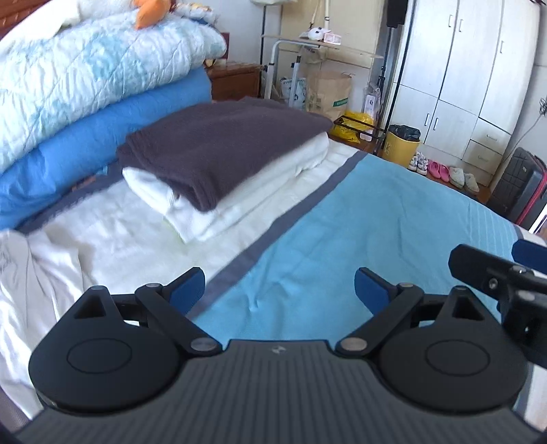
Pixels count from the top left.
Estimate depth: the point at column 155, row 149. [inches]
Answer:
13.7 in
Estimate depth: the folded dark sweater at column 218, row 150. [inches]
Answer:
12.7 in
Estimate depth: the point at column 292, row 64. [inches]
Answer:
58.1 in
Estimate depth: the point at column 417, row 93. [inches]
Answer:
56.5 in
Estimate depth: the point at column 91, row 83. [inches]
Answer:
12.8 in
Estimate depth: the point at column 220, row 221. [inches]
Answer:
13.9 in
